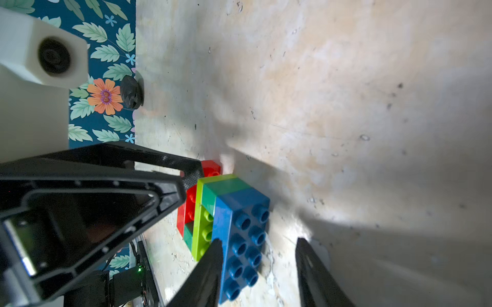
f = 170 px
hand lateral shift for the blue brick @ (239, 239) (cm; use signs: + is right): -0.9
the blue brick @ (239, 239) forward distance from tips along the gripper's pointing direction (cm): 0.9
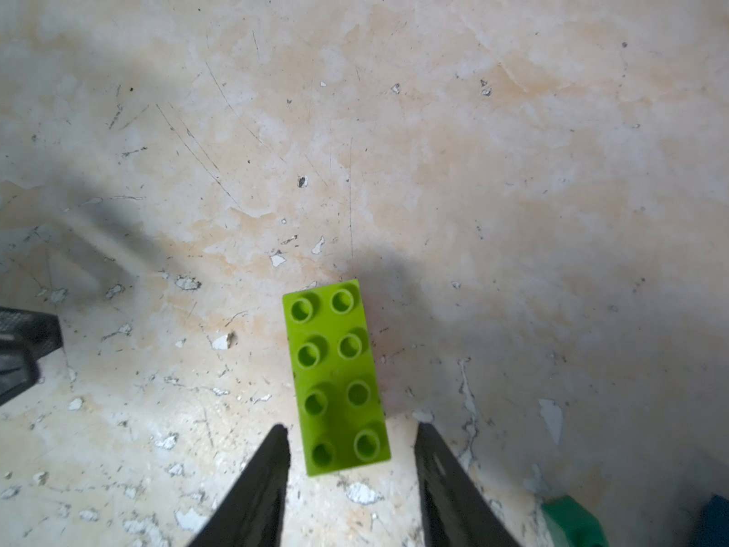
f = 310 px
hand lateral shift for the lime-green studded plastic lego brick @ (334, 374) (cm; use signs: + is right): -0.4
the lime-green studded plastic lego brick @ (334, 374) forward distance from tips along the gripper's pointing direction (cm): 2.1
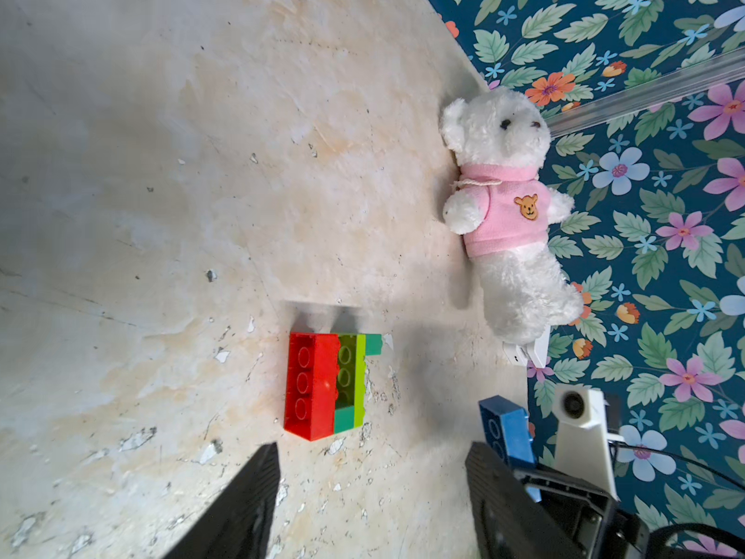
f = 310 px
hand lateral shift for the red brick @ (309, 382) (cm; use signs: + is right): -4.6
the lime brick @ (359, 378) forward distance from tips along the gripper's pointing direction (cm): 11.8
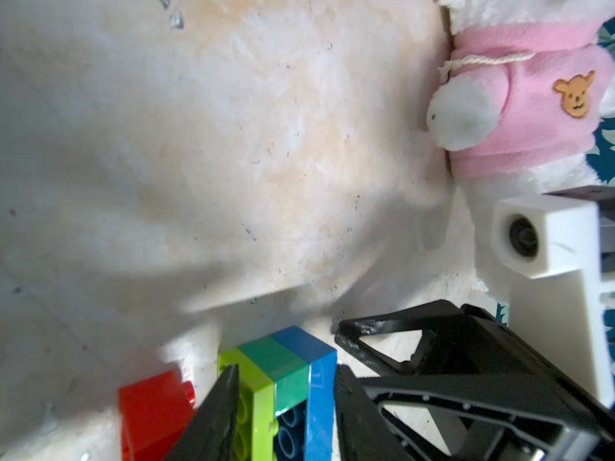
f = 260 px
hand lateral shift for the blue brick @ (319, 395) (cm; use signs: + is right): 1.4
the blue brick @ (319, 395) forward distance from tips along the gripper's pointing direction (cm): 1.2
